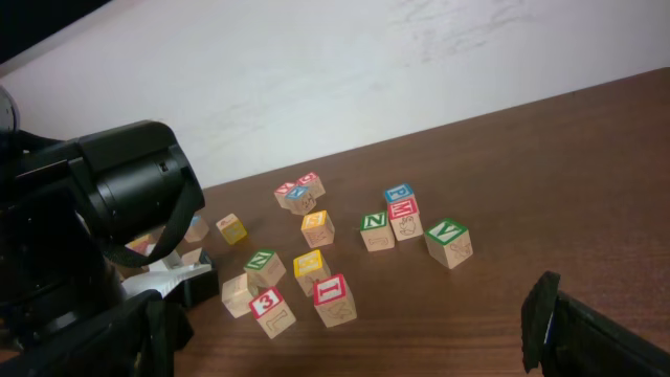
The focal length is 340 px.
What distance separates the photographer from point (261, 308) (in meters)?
0.318

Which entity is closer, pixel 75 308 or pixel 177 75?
pixel 75 308

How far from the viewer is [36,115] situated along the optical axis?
0.754 metres

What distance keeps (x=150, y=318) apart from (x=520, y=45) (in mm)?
588

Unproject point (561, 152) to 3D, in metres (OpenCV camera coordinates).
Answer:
(0.277, -0.042, 0.406)

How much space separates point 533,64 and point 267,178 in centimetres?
49.7

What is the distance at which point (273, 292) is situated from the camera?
328 millimetres

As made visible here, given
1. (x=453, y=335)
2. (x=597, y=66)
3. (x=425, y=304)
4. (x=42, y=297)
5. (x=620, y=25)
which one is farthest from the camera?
(x=597, y=66)

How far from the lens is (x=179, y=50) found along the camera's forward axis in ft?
1.990

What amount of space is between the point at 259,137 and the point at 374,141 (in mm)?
227

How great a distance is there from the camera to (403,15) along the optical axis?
51.1 centimetres

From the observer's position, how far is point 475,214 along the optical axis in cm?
36.8

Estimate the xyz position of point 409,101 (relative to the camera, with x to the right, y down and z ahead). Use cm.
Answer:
(13.3, -14.7, 57.9)

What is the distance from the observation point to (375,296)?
321 mm

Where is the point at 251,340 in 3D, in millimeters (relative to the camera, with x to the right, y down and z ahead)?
(-78, 150, 330)

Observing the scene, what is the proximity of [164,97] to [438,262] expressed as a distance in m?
0.598

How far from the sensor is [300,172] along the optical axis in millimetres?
643

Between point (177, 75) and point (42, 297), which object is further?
point (177, 75)

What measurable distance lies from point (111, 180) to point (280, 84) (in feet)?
1.490

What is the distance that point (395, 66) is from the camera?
1.814ft

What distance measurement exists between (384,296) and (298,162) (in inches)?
16.40

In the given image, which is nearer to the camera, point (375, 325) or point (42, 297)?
point (42, 297)

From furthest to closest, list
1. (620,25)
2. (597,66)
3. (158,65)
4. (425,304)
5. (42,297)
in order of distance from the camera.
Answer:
(158,65)
(597,66)
(620,25)
(425,304)
(42,297)
